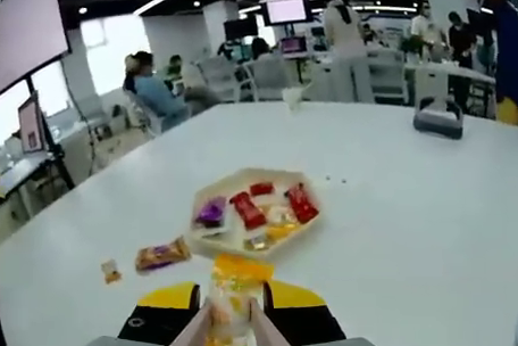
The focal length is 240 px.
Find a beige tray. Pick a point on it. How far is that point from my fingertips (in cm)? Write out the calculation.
Where the fingertips would meet: at (252, 269), depth ≈ 12.8 cm
Beige tray: at (230, 242), depth ≈ 30.7 cm
Ahead = object depth - fingertip depth = 30.7 - 12.8 = 17.9 cm
Right of the fingertips ≈ -1.4 cm
Down from the fingertips ≈ 3.9 cm
Straight-line distance = sqrt(ahead^2 + right^2 + down^2) = sqrt(17.9^2 + (-1.4)^2 + 3.9^2) = 18.4 cm
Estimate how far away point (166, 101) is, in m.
1.842
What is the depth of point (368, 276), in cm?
21.2
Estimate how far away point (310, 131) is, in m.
0.568
